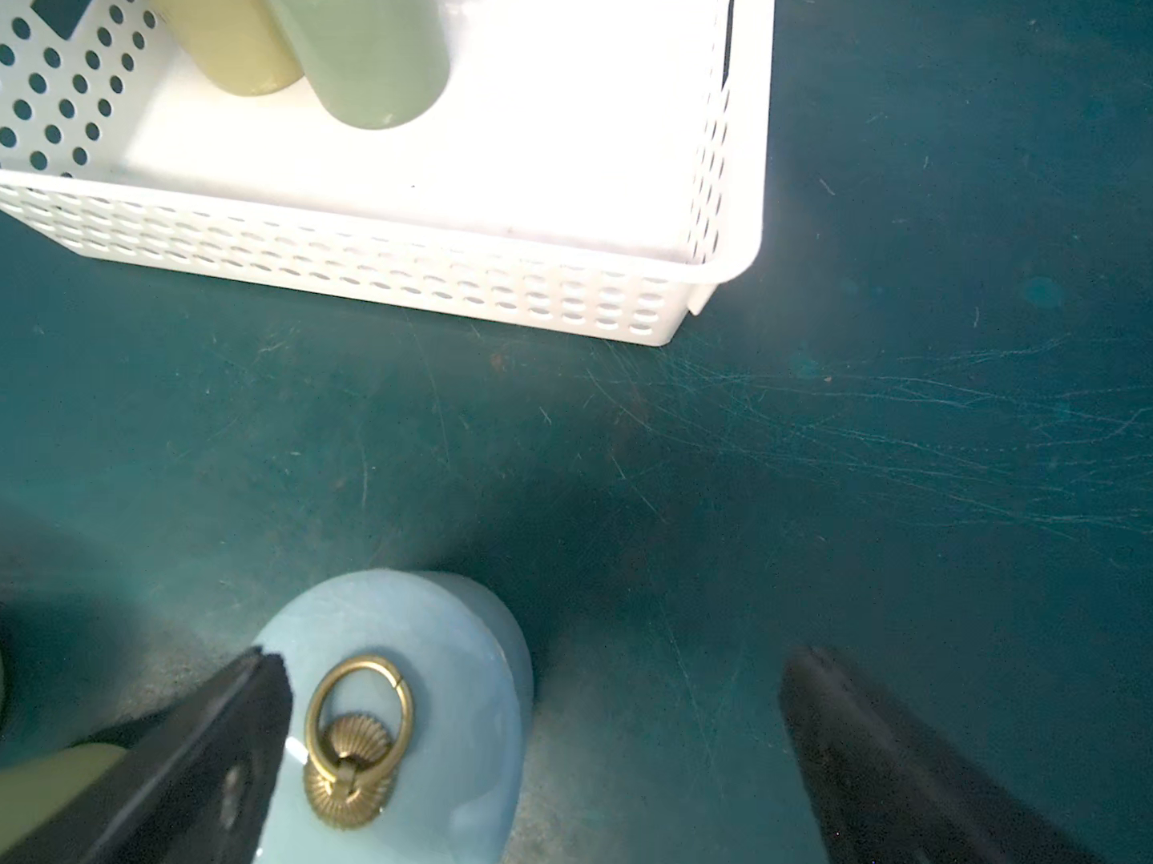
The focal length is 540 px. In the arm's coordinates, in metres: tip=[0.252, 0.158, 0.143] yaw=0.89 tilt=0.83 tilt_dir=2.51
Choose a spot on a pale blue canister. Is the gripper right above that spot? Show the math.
Pale blue canister: pixel (389, 728)
Spot straight below the gripper: (543, 648)
Error right in the image: about -0.035 m
Error up in the image: about -0.011 m
Image right, in the arm's axes = (cos(yaw), sin(yaw)) = (cos(0.89), sin(0.89)) = (0.629, 0.777)
Image up, in the arm's axes = (-sin(yaw), cos(yaw)) = (-0.777, 0.629)
Move = error right * image right + error up * image up = -0.035 * (0.629, 0.777) + (-0.011) * (-0.777, 0.629) = (-0.013, -0.034) m
Goal = tip + move = (0.252, 0.158) + (-0.013, -0.034) = (0.239, 0.124) m
Distance to move = sqrt((-0.013)^2 + (-0.034)^2) = 0.036 m
Lined up (within 0.02 m)? 0.036 >= 0.02, so no
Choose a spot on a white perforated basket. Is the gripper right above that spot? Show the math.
White perforated basket: pixel (506, 134)
Spot straight below the gripper: (543, 648)
Error right in the image: about -0.020 m
Error up in the image: about 0.246 m
Image right, in the arm's axes = (cos(yaw), sin(yaw)) = (cos(0.89), sin(0.89)) = (0.629, 0.777)
Image up, in the arm's axes = (-sin(yaw), cos(yaw)) = (-0.777, 0.629)
Move = error right * image right + error up * image up = -0.020 * (0.629, 0.777) + 0.246 * (-0.777, 0.629) = (-0.204, 0.139) m
Goal = tip + move = (0.252, 0.158) + (-0.204, 0.139) = (0.048, 0.297) m
Distance to move = sqrt((-0.204)^2 + 0.139^2) = 0.247 m
Lined up (within 0.02 m)? 0.247 >= 0.02, so no
